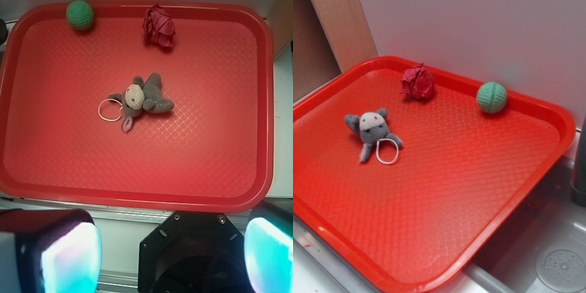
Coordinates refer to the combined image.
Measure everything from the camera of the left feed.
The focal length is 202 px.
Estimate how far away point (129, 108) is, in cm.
27.7
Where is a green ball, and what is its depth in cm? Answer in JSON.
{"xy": [80, 14], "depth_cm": 28.4}
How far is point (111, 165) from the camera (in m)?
0.300
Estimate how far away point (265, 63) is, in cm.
29.8
